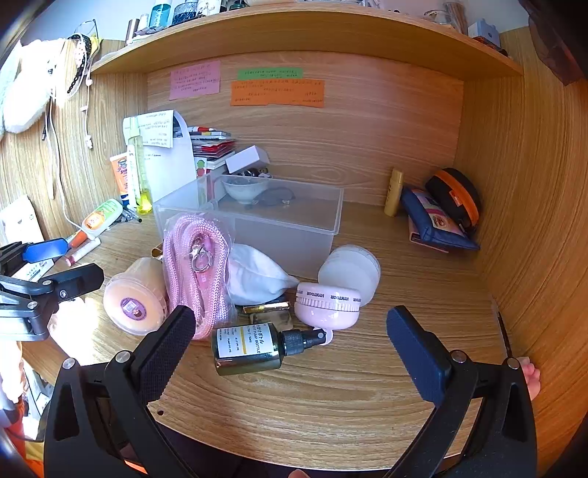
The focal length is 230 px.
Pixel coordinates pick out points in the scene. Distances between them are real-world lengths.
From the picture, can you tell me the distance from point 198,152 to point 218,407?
420 mm

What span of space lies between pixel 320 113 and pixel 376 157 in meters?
0.15

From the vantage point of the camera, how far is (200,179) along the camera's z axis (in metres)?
0.38

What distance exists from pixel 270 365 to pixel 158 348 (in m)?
0.11

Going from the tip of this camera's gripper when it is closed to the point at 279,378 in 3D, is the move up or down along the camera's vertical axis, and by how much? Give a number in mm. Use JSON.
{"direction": "down", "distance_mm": 77}

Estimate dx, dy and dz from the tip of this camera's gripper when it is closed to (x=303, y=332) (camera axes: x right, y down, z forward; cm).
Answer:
(0.9, 3.6, 5.1)

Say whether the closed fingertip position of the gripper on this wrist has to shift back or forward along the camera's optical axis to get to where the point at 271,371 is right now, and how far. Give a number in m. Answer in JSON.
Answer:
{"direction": "forward", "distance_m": 0.045}

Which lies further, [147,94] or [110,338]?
[147,94]

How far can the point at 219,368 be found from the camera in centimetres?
14.7

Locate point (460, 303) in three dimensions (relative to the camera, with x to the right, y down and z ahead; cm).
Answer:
(23.2, 8.0, 23.8)

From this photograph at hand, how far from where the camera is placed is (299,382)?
0.17 meters

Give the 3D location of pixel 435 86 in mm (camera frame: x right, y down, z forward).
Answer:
(309, -338, 321)

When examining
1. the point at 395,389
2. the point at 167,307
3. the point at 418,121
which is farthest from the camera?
the point at 418,121

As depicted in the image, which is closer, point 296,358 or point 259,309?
point 296,358

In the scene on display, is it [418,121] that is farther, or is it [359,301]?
[418,121]

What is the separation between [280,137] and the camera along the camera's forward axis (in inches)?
18.15

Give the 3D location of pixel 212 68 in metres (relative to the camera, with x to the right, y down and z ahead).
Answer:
(-0.180, -0.406, 0.384)

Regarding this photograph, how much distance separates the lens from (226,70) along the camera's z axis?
386 mm

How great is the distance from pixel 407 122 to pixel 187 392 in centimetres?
56.2

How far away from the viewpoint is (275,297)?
23.0 cm

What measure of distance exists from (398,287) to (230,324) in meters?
0.21

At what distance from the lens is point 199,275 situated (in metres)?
0.17

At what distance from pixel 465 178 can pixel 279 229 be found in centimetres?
34.5

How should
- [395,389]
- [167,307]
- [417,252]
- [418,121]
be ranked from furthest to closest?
[418,121], [417,252], [167,307], [395,389]

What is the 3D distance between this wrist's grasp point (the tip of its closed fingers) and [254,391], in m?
0.09

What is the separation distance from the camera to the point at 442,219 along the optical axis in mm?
320

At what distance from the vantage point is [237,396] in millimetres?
151
